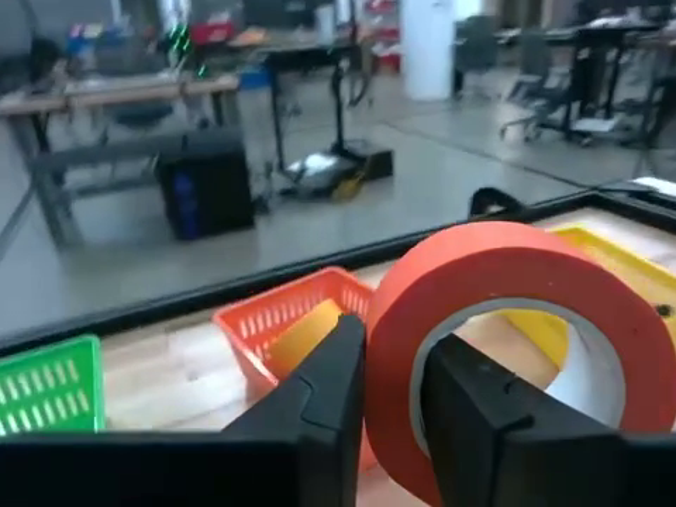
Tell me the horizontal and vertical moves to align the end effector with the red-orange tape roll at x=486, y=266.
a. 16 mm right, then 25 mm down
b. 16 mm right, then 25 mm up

b

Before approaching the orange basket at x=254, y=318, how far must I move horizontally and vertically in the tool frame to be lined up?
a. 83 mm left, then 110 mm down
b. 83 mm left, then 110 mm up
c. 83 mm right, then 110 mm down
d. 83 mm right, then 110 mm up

a

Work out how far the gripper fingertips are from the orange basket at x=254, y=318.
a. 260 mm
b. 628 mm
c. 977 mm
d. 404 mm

a

